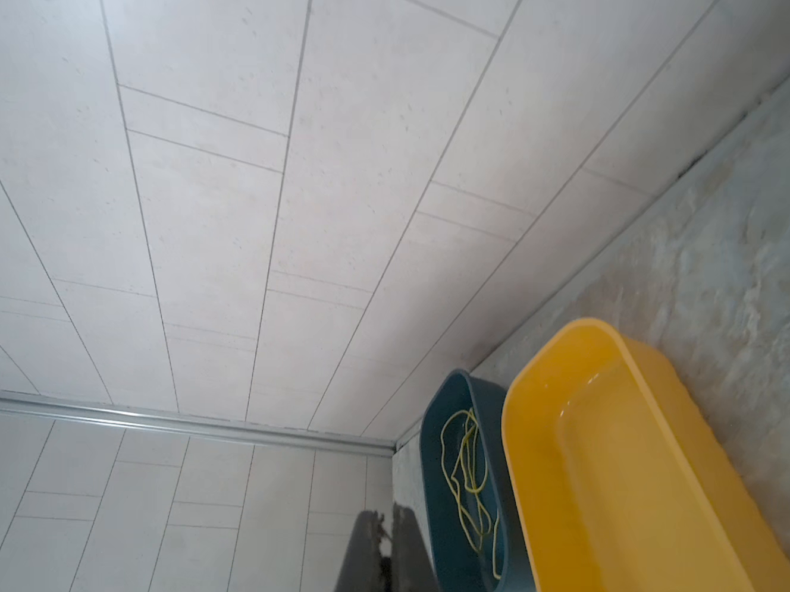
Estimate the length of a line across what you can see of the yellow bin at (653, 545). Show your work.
True span ≈ 16.6 cm
Opposite edges: (533, 573), (727, 459)
Span in pixels = √((727 - 533)² + (573 - 459)²) = 225 px
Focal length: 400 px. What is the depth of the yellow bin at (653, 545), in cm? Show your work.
Depth = focal length · true span / span in pixels = 400 · 16.6 / 225 = 29.5 cm
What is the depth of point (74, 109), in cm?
32.5
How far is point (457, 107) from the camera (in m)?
0.326
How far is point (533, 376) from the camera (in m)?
0.393
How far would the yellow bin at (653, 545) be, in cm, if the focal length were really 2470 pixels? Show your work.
Depth = focal length · true span / span in pixels = 2470 · 16.6 / 225 = 182.2 cm
